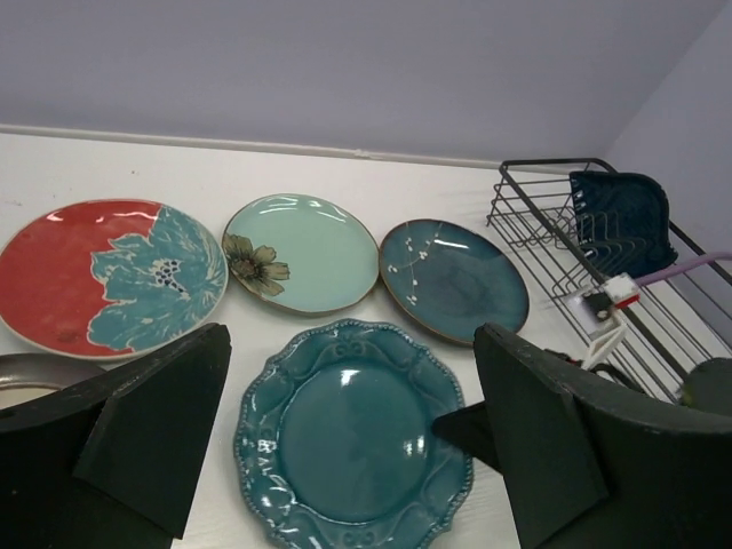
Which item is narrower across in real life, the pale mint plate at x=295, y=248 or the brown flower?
The brown flower.

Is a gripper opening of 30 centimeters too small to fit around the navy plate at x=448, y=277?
No.

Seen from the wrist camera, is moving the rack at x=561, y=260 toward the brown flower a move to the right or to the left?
Left.

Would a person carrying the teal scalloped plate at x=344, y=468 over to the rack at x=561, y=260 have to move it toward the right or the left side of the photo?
Right.

